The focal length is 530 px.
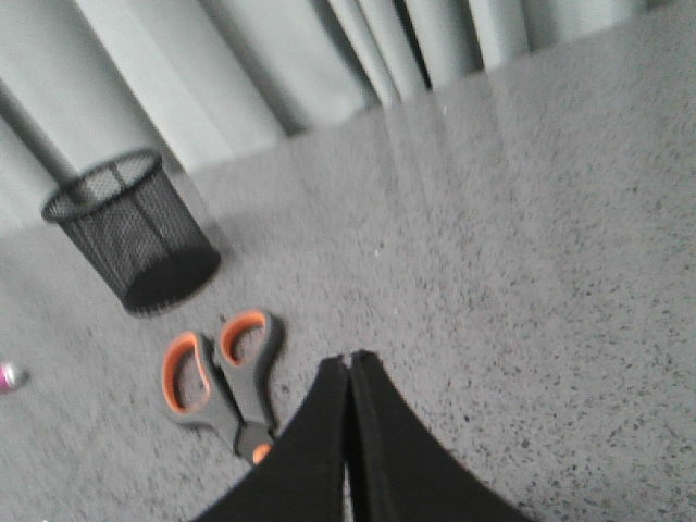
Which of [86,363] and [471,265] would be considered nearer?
[471,265]

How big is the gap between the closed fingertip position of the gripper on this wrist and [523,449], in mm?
126

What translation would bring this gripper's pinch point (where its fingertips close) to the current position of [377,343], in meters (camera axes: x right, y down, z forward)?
(0.013, 0.019, 0.173)

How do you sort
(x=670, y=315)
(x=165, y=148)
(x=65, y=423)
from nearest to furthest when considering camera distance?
(x=670, y=315), (x=65, y=423), (x=165, y=148)

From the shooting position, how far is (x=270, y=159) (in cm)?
56.7

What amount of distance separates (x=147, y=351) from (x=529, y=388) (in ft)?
0.83

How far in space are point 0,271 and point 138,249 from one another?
0.31 metres

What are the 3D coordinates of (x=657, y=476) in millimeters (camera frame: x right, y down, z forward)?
(107, 79, 188)

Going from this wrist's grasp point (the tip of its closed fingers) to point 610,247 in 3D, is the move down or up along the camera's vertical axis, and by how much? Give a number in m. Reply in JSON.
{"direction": "up", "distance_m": 0.033}

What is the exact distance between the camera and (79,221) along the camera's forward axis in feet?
1.17

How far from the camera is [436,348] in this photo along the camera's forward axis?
271 mm

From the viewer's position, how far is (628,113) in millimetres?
377

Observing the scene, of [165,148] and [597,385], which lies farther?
[165,148]

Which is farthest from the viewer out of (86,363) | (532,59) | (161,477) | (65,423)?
(532,59)

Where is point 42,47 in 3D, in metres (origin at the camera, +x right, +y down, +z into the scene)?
(-0.323, -0.212, 0.561)

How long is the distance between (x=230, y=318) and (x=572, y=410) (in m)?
0.23

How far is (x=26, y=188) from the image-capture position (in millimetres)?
647

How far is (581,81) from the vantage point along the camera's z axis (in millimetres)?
444

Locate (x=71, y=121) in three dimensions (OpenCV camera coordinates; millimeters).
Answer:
(-314, -144, 602)

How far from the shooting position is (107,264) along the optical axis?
1.254ft

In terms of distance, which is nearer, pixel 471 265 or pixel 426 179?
pixel 471 265

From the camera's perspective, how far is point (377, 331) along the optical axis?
0.30 m

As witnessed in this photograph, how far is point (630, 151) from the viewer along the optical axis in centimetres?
34.1

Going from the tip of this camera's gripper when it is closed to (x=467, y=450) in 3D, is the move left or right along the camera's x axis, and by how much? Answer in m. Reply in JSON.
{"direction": "right", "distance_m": 0.047}

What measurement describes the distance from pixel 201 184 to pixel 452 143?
28.3cm

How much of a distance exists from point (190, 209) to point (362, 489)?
49.1cm

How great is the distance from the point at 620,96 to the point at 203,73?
395 millimetres
